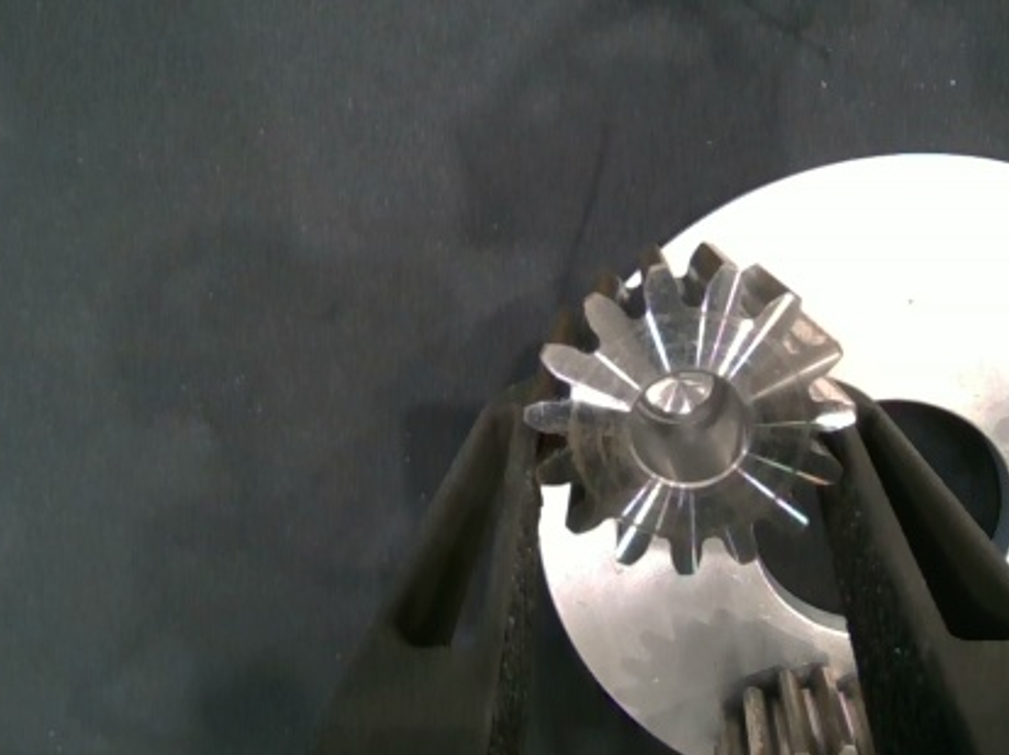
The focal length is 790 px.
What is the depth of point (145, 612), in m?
0.185
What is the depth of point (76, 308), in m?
0.163
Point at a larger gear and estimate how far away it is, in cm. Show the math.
Position in the image: (700, 403)
Edge pixels: (581, 486), (818, 328)
Span in the image = √((818 - 581)² + (486 - 328)²) = 285 px
True span ≈ 3.8 cm
Distance from the camera = focal length × true span / span in the image = 790 × 3.8 / 285 = 10.5 cm
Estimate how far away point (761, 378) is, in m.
0.101
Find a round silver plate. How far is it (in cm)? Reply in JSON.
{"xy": [983, 278], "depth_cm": 13.9}
